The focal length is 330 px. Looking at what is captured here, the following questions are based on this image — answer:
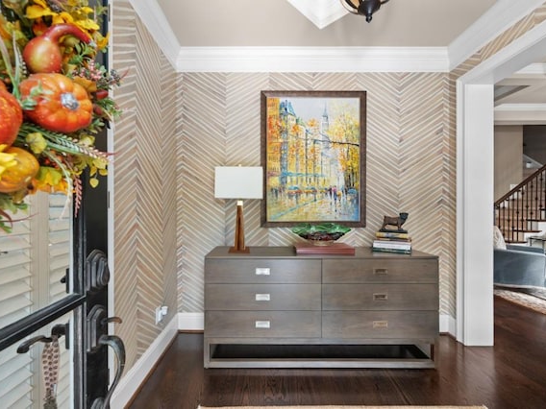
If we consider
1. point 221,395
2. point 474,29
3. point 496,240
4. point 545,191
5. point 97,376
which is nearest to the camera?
point 97,376

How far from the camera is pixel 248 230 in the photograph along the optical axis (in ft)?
10.0

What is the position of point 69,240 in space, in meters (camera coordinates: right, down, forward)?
(-0.45, 0.08, 0.73)

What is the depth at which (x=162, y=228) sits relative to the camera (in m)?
2.60

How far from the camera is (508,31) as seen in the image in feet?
7.83

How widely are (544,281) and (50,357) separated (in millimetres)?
5217

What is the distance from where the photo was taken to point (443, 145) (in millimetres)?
3093

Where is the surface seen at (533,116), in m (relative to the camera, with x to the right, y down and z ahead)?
(4.34, -1.46, 5.63)

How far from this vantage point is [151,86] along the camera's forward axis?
235cm

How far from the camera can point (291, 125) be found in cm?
303

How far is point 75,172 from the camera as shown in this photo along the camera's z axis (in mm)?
590

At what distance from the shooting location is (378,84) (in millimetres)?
3083

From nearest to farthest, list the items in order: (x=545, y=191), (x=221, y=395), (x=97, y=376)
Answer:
(x=97, y=376), (x=221, y=395), (x=545, y=191)

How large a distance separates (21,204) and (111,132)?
1.37 metres

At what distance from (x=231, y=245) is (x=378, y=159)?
157cm

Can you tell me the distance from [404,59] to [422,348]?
250cm

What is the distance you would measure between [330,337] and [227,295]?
0.80 metres

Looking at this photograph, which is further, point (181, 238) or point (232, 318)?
point (181, 238)

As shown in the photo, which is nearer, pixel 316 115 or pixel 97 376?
pixel 97 376

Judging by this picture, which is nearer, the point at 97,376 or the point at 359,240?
the point at 97,376

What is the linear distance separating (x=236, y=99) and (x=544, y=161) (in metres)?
8.87

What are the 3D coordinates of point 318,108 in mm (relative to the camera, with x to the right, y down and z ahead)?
(416, -883, 3046)

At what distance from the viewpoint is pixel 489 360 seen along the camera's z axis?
2549mm
